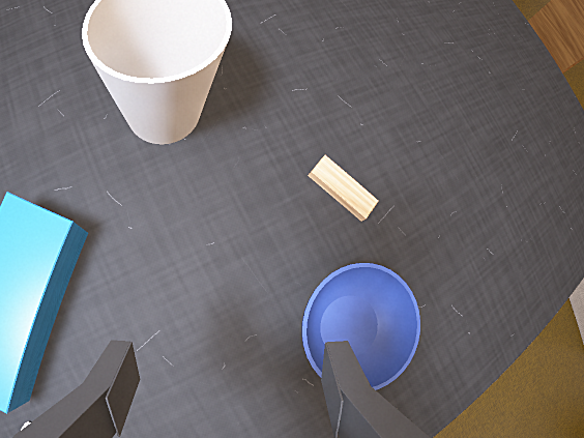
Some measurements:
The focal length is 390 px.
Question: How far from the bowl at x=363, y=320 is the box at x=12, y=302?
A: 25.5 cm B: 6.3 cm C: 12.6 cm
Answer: A

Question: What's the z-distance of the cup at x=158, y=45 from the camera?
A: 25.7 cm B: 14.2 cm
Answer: A

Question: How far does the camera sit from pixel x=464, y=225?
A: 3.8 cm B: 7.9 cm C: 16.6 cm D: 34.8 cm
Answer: D

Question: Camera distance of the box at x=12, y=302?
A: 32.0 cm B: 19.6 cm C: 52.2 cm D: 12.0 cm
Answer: B

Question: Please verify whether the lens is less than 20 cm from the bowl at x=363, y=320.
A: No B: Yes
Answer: A

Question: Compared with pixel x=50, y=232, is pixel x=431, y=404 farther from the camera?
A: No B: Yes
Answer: B

